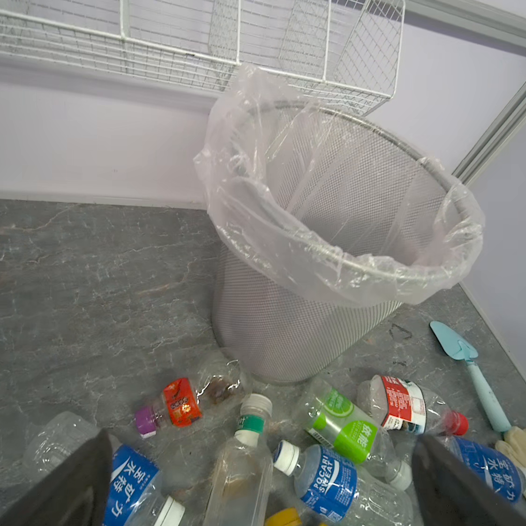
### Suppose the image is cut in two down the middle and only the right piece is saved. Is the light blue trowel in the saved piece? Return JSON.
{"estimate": "yes"}

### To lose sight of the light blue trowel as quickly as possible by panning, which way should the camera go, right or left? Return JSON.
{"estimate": "left"}

